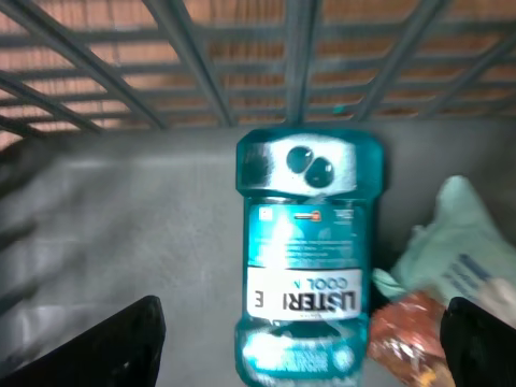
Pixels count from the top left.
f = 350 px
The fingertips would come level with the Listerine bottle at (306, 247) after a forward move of 0.07 m.
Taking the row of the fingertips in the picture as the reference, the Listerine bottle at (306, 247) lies above it.
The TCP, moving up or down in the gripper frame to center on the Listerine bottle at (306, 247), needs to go 0.03 m down.
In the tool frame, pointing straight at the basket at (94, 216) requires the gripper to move down.
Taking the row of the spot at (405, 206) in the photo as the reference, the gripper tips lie below it.
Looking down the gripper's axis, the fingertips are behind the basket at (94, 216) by 0.11 m.
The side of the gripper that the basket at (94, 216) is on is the left.
